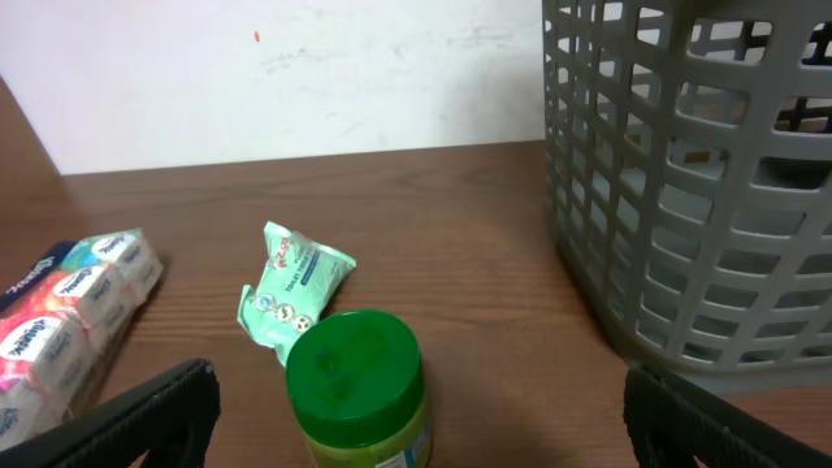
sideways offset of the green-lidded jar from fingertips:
Left by 30 millimeters
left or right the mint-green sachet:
Left
